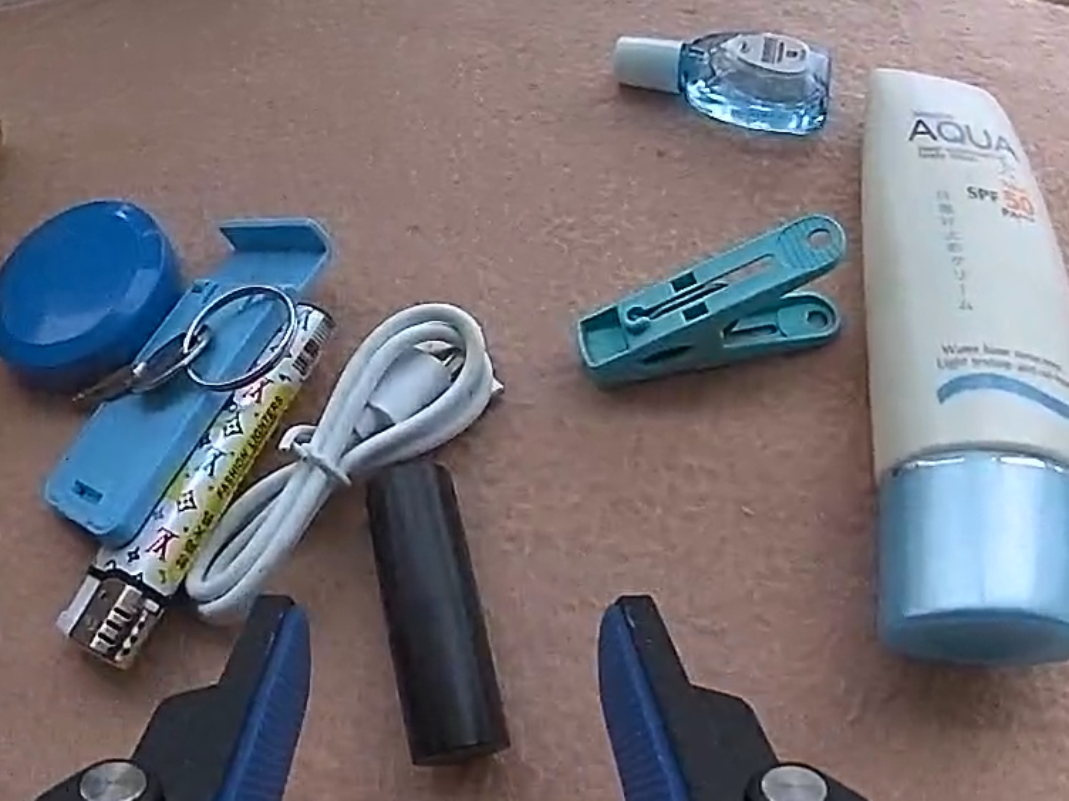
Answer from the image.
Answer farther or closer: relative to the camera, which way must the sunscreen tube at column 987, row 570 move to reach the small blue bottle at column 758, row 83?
farther
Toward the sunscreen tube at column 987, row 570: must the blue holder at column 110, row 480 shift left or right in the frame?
right
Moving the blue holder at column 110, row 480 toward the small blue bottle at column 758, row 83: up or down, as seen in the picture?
up
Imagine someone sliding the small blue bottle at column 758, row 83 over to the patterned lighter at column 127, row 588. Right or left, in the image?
left
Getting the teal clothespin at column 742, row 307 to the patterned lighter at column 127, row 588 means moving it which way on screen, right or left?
left
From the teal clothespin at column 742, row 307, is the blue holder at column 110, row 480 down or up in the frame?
down
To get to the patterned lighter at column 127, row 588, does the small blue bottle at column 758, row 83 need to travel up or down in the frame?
down
